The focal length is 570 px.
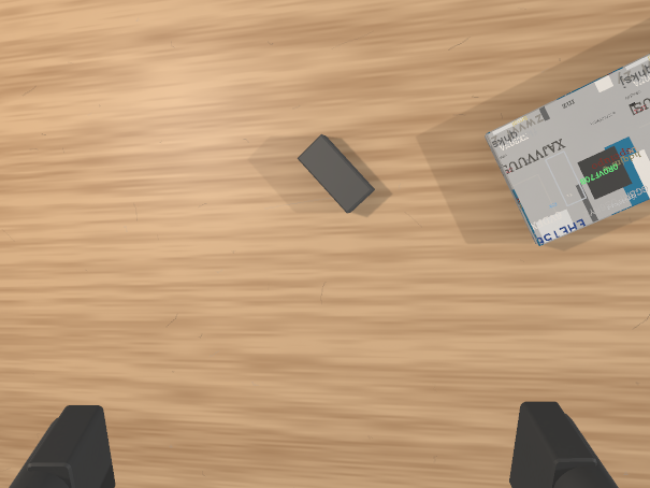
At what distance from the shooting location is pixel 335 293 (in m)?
0.398

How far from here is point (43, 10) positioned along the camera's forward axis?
0.425 meters

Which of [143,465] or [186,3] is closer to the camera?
[186,3]

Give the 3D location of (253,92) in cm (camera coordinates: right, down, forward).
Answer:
(-5.0, -10.6, 39.7)

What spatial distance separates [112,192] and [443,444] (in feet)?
0.996

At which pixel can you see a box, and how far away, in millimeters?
[641, 127], 328 millimeters

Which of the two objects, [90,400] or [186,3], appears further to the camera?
[90,400]

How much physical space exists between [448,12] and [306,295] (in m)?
0.210

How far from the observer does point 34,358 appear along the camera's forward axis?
0.457 m

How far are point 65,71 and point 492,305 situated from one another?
356mm

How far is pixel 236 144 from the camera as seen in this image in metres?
0.403

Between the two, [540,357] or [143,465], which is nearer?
[540,357]

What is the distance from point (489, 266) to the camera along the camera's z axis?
0.374m

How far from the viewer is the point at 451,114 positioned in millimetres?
369

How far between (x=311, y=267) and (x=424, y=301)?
8.2cm

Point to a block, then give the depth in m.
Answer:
[335, 173], 0.372 m

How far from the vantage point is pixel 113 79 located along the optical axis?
41.8 cm

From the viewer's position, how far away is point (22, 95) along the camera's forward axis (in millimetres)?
436

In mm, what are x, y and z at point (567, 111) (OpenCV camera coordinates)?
(143, -78, 336)
